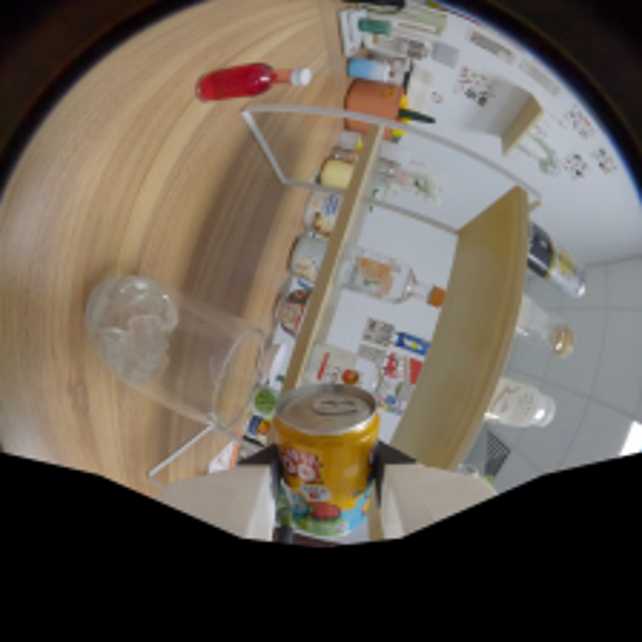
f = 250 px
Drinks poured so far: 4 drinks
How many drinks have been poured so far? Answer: 4 drinks
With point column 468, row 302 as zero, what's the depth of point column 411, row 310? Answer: 66.5 inches
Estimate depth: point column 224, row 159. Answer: 8.7 inches
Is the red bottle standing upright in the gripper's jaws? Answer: No, the red bottle is away from the gripper, on the wooden surface.
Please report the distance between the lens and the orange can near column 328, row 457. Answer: 3.6 inches
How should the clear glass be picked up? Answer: Gently, by its sides, without squeezing hard.
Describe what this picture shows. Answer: A fisheye view from a gripper shows a wooden tabletop with drinkware, bottles and a small shelf holding jars and other containers.
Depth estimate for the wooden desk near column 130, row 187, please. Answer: 4.9 inches
